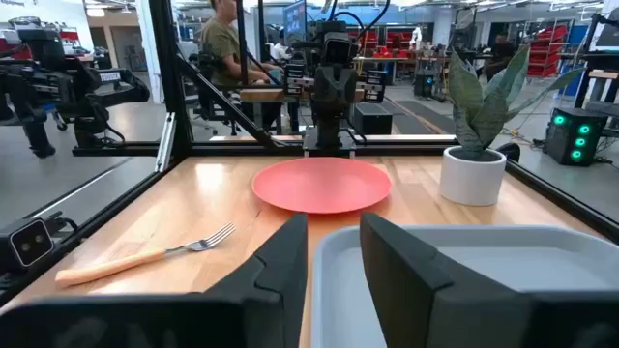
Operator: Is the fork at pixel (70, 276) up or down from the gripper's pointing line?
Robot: down
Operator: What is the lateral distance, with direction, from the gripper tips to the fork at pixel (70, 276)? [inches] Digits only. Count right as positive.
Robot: -10.8
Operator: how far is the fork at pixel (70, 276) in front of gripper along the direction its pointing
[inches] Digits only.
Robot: 6.9
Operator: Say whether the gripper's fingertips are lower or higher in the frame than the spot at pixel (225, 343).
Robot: higher
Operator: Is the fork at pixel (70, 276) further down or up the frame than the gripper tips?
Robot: down
